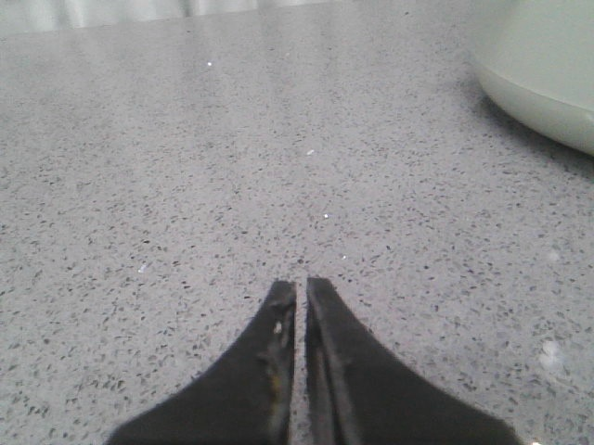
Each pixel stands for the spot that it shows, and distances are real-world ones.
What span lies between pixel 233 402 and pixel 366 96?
303 millimetres

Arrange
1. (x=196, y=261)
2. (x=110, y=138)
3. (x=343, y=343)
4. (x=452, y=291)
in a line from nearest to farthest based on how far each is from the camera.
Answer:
1. (x=343, y=343)
2. (x=452, y=291)
3. (x=196, y=261)
4. (x=110, y=138)

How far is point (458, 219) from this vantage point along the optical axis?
0.21 m

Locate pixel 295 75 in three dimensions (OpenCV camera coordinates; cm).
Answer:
(-0.2, -10.9, 39.0)

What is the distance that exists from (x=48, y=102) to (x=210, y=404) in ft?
1.30

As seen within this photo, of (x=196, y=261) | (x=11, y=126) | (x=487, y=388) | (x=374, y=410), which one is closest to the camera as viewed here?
(x=374, y=410)

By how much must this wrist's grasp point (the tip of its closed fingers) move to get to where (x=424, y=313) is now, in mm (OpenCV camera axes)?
(47, 7, 52)

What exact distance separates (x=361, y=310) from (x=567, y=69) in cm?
13.9

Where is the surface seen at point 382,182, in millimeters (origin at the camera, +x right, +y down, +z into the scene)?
(45, -12, 241)

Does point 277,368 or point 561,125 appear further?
point 561,125

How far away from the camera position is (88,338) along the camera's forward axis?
0.569 feet

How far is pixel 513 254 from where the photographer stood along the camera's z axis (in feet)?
0.62

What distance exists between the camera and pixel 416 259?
19.2cm

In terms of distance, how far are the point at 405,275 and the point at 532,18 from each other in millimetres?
135

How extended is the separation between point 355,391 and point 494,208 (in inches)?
6.88

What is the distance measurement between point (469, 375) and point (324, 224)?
0.09 meters

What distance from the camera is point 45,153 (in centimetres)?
30.7

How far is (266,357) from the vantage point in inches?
2.98

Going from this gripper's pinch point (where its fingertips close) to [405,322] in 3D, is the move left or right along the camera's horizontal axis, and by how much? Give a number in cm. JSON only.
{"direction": "right", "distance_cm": 3.9}

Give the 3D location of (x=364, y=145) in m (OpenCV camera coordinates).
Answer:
(0.040, -0.036, 0.277)

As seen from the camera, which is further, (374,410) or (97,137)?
(97,137)

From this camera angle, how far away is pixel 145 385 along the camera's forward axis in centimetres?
15.5

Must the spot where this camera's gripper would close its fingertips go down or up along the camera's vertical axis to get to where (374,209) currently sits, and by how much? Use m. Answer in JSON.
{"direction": "up", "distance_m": 0.031}

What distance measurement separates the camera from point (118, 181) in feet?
0.88

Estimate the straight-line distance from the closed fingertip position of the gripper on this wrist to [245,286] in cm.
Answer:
7.5

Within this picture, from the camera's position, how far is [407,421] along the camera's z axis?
0.06 m
